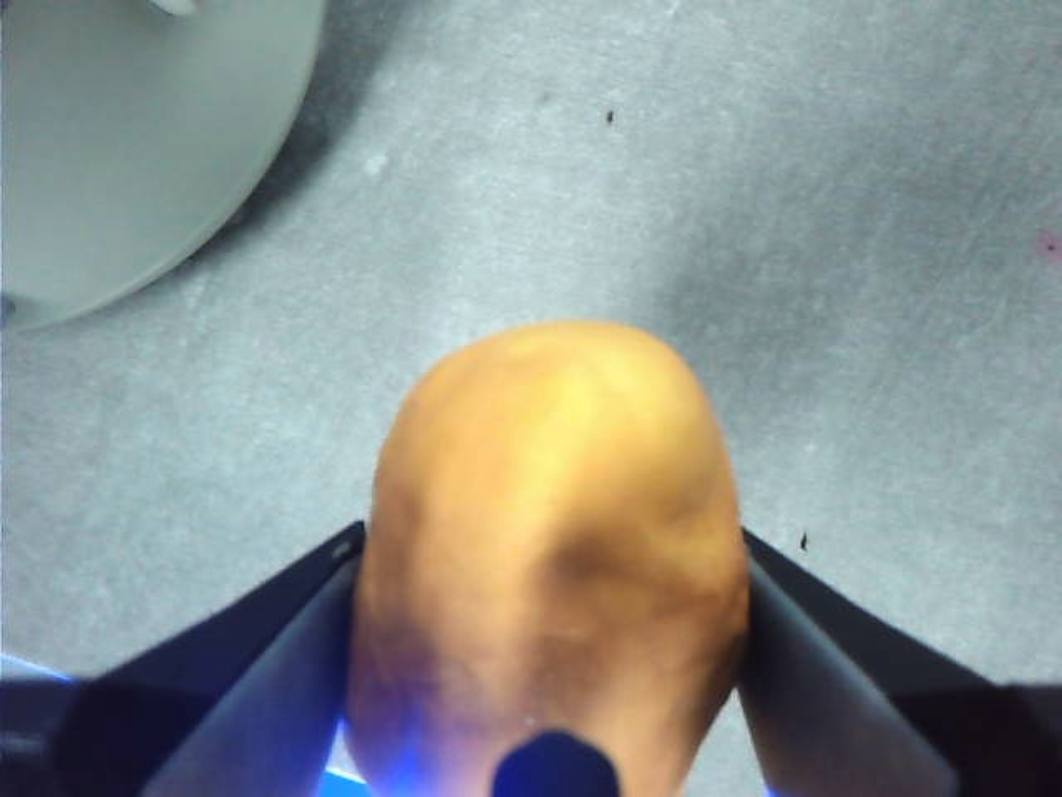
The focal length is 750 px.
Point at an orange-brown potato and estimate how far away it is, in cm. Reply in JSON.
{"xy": [555, 580], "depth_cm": 8.5}
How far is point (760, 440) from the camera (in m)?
0.267
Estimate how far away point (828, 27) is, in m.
0.266
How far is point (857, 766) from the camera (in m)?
0.084
